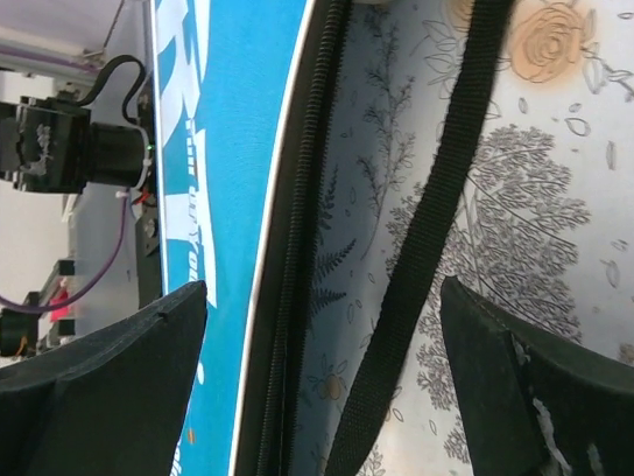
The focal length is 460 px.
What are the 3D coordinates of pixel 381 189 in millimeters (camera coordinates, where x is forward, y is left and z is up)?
(219, -31, 23)

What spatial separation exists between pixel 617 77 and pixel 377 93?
0.11 meters

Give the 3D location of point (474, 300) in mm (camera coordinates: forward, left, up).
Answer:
(120, -42, -16)

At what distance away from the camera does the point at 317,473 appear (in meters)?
0.25

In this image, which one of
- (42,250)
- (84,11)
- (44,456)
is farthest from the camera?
(42,250)

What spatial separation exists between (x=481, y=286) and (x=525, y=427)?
94mm

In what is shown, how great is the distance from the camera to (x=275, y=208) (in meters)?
0.16

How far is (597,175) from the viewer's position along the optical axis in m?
0.14

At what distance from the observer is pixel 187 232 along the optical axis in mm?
264

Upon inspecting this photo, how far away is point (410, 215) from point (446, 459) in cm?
10.1

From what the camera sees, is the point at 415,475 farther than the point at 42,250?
No

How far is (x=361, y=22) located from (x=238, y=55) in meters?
0.09

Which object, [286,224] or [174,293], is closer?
[174,293]

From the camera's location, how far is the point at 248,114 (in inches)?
6.87

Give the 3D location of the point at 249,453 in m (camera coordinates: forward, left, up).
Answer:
(0.189, 0.027, -0.088)

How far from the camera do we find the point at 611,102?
140 mm

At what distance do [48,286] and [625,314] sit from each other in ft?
3.37

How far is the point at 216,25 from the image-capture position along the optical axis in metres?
0.20

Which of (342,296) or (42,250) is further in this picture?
(42,250)

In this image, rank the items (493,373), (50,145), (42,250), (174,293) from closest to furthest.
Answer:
(493,373) < (174,293) < (50,145) < (42,250)

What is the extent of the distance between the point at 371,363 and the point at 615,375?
14.2 centimetres

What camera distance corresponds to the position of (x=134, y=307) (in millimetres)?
529

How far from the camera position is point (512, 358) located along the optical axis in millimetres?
90
